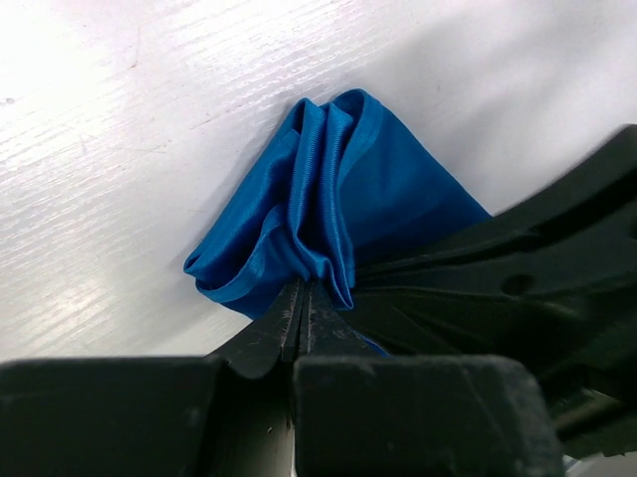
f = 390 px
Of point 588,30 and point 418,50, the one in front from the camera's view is point 418,50.
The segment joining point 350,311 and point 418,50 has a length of 109 millimeters.
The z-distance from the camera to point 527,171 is 206 millimeters.
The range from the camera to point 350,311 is 154 millimeters.
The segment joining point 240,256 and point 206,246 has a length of 13 millimeters.
